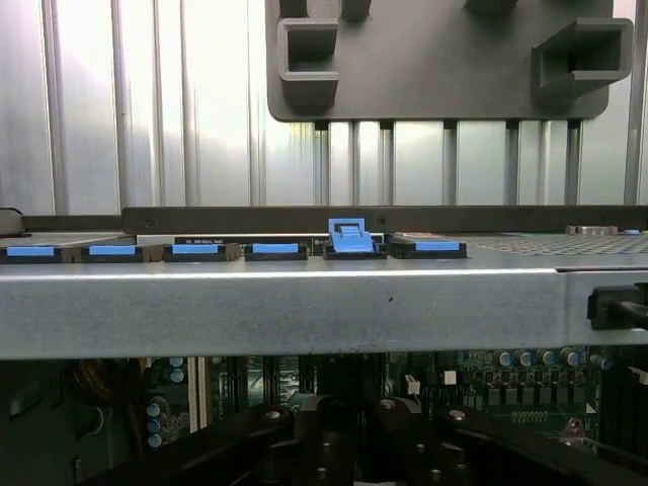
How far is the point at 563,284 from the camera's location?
3.18 inches

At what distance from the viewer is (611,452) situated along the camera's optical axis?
0.799ft

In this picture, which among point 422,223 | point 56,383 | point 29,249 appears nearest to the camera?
point 29,249

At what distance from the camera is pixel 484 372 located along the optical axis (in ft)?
0.784

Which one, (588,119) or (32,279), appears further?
(588,119)

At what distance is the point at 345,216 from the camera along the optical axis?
0.235 meters

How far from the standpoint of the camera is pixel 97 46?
0.237 m

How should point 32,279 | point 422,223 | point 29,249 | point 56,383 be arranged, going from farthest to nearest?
point 422,223
point 56,383
point 29,249
point 32,279

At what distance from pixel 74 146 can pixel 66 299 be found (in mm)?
204

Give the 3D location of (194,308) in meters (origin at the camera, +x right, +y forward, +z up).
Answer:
(-0.025, 0.078, -0.012)

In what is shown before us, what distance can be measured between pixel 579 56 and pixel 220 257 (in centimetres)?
24.7

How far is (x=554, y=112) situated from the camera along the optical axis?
24.7cm

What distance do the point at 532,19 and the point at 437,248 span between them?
0.222 meters

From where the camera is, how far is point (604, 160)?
0.253 metres

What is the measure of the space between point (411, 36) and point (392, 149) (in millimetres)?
68

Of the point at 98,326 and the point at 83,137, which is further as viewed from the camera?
the point at 83,137

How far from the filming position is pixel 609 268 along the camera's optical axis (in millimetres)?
83

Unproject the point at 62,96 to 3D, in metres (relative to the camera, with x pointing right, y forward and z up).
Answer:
(-0.157, 0.237, 0.091)

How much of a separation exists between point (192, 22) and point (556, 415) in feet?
1.070

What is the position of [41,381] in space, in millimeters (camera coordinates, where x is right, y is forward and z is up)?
(-110, 153, -52)

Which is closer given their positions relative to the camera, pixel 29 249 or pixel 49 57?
pixel 29 249

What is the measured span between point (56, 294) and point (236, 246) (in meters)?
0.043

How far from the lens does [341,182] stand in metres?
0.247
